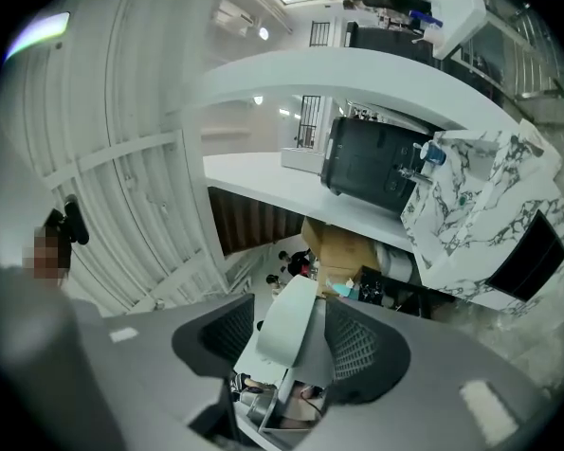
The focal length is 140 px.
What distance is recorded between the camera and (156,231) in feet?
4.601

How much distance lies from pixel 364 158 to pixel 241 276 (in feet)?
10.154

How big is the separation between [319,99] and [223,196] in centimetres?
523.5

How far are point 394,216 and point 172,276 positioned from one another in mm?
2749

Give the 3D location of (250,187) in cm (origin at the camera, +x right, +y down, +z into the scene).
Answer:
(-29.6, -36.1, 131.2)

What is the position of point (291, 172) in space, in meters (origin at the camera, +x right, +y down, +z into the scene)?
(0.121, -0.699, 1.827)

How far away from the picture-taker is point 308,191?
1309 mm

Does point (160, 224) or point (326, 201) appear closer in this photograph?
point (326, 201)

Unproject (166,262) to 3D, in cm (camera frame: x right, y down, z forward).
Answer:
(-156.9, 50.1, 162.5)

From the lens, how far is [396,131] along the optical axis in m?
0.617

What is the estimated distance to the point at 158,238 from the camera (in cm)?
144.7

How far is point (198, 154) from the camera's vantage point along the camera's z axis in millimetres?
1338

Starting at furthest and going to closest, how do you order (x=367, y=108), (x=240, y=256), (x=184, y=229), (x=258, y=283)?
1. (x=258, y=283)
2. (x=240, y=256)
3. (x=184, y=229)
4. (x=367, y=108)

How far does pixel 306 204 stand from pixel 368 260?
25.09 inches

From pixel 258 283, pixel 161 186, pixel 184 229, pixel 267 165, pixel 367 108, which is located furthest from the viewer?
pixel 258 283

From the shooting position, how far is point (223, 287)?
2.563 meters

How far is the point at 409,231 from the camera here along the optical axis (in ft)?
1.553

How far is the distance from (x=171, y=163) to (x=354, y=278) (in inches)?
80.91

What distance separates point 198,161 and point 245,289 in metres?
2.999

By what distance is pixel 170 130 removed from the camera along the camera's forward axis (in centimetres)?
110.6

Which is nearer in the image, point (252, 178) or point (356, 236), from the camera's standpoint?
point (356, 236)

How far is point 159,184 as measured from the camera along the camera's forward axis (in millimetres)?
1280

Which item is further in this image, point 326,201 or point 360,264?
point 326,201
